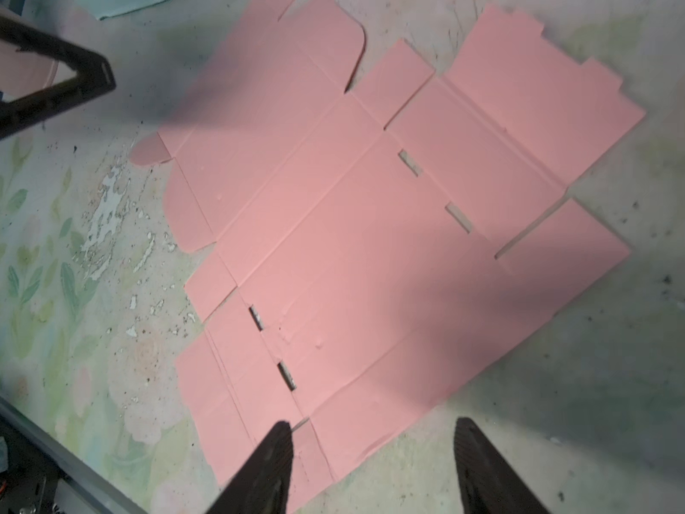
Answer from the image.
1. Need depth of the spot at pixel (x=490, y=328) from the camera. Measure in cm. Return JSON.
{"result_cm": 14.5}
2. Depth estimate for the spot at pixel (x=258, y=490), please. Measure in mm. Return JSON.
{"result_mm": 67}
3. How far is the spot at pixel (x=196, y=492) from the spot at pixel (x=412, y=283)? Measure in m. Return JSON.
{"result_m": 0.218}
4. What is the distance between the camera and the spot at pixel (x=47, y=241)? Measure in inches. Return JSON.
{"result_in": 14.6}
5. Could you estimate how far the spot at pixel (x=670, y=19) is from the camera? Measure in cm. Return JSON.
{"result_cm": 12.9}
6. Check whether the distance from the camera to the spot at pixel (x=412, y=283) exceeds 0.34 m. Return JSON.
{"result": false}
